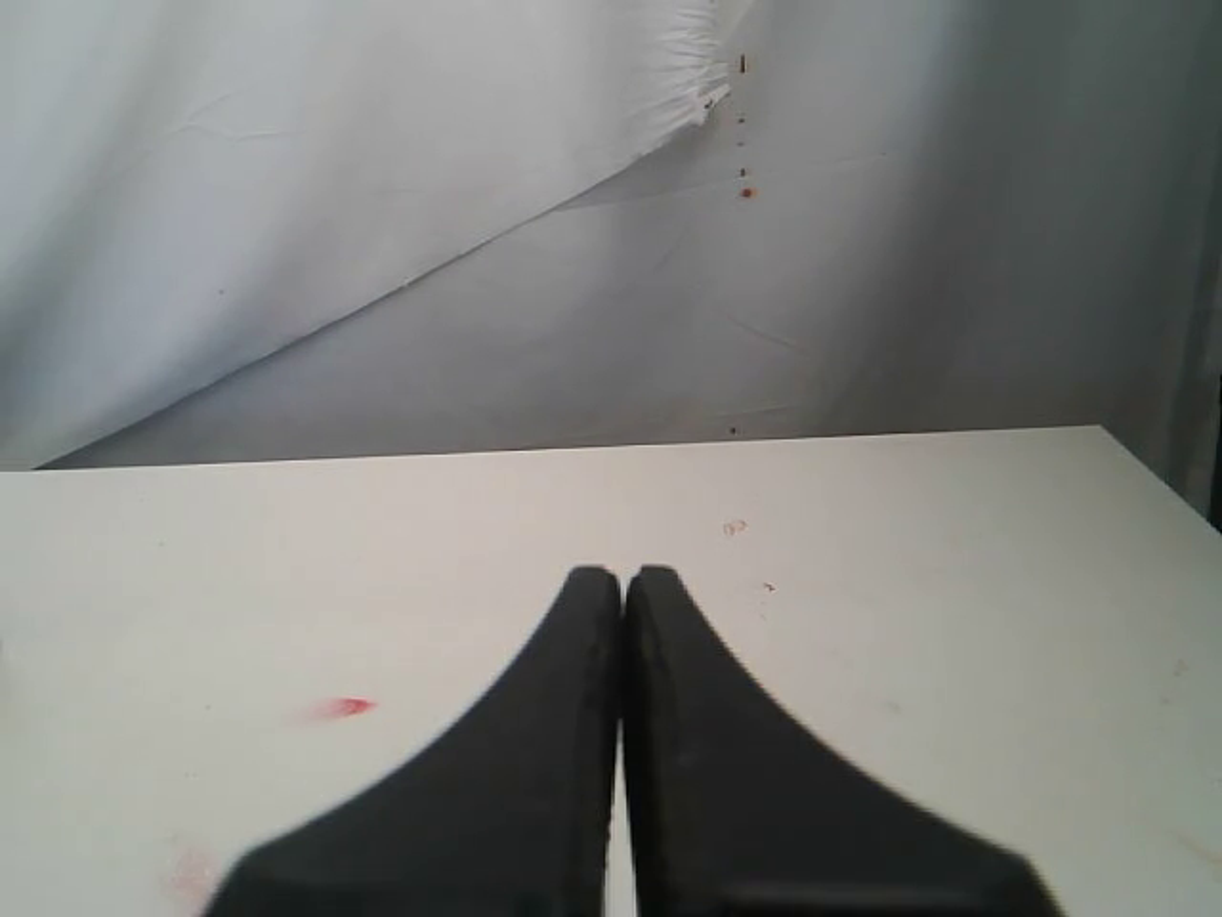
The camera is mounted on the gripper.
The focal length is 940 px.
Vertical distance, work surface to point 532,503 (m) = 0.000
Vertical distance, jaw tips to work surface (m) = 0.229
